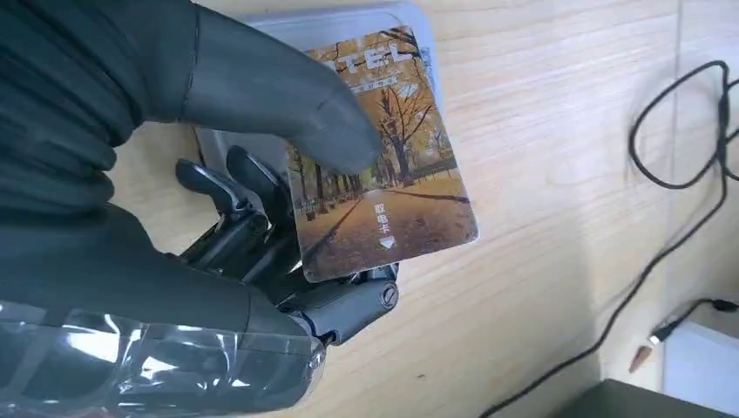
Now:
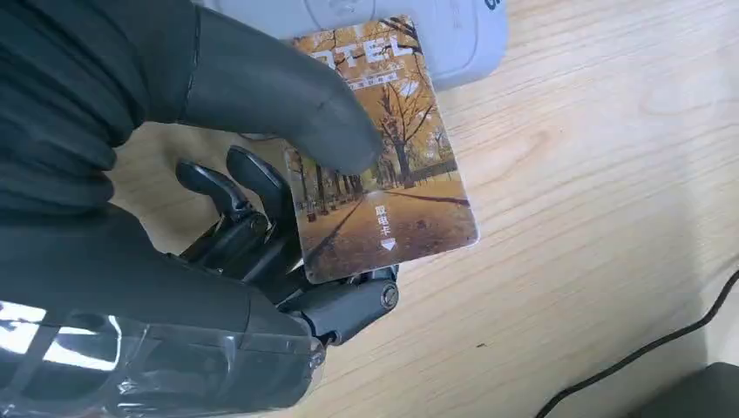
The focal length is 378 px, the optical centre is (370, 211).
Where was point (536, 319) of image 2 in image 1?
[465, 353]
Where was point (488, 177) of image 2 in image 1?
hidden
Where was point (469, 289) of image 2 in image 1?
[411, 331]
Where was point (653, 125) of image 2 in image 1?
[553, 195]
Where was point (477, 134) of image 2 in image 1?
hidden
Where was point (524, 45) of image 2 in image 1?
[455, 137]
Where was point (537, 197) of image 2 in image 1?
[465, 254]
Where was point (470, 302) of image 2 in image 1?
[411, 342]
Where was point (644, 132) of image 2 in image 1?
[547, 201]
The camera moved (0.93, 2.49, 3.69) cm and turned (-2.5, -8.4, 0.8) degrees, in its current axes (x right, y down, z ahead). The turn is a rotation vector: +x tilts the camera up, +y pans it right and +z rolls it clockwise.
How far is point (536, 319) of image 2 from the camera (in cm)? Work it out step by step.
In image 1: (465, 353)
Lens distortion: small
With the camera's turn undone = (465, 353) rotated by (2.5, 8.4, -0.8) degrees = (527, 339)
Shift in y = 339 − 319 = 20 px
Pixels from centre = 339 − 211 = 128 px
Depth = (focal length × move down − pixels from centre × move ahead) / shift = (378 × 2.49 − 128 × 3.69) / 20 = (941.22 − 472.32) / 20 = 468.9 / 20 = 23.4 cm
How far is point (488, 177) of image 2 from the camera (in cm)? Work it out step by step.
In image 1: hidden, so can't triangulate
Depth ≈ 19.8 cm
